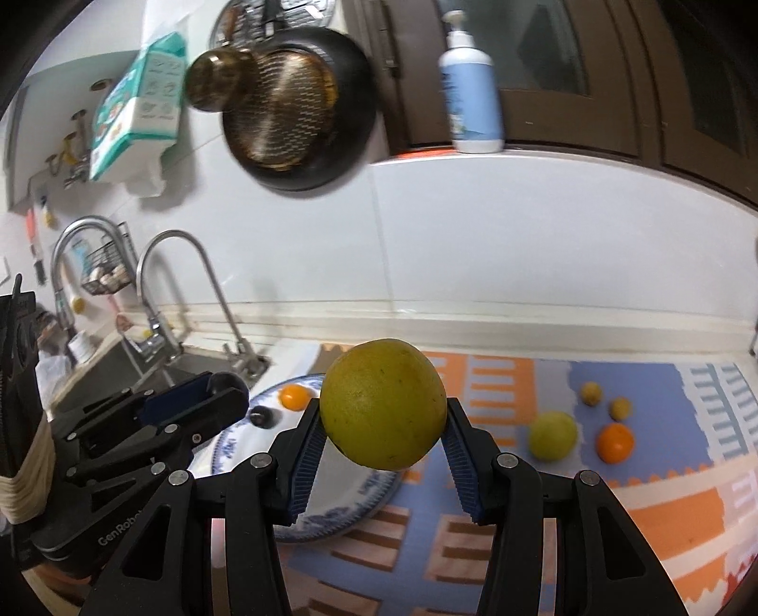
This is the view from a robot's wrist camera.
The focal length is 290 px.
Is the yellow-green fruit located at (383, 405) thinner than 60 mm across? Yes.
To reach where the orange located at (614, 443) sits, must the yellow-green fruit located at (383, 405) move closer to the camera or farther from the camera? farther
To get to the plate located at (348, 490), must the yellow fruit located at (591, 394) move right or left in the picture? left
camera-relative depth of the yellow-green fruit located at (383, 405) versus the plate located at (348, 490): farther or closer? closer
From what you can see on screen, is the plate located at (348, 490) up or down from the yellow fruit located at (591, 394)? down
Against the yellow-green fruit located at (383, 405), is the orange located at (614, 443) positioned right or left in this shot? right
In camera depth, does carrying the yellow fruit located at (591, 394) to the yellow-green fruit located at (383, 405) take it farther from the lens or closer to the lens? closer
